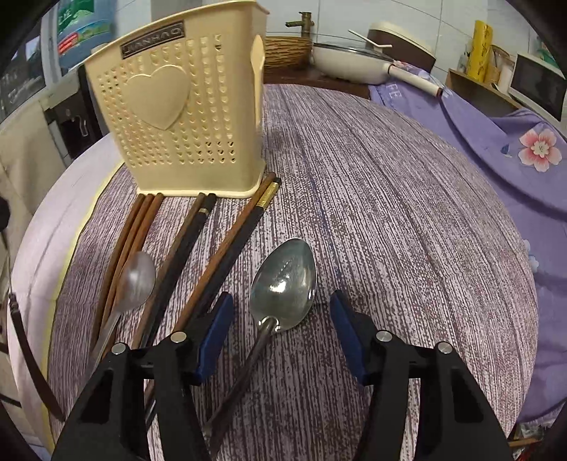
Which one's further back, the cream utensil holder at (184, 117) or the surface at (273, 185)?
surface at (273, 185)
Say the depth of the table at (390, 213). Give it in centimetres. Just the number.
17.4
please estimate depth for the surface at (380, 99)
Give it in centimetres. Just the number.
51.9
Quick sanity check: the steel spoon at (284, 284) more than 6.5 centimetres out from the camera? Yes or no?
Yes
